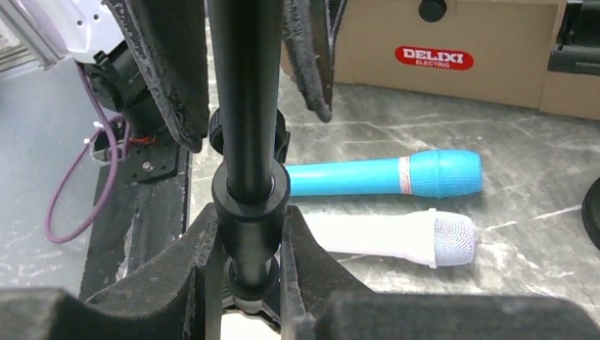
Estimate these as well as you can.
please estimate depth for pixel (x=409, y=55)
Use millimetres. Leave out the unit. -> 468
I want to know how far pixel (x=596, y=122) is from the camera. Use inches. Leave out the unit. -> 17.5
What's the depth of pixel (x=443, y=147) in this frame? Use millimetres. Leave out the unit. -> 470
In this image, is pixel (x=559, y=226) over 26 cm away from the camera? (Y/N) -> Y
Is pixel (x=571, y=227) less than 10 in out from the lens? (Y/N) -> N
